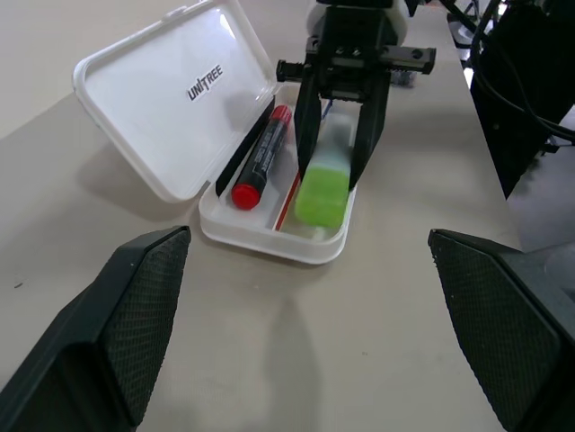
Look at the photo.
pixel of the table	314,342
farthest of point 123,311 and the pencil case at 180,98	The pencil case at 180,98
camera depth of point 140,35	189 mm
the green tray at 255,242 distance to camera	Not in view
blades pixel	Blades not found
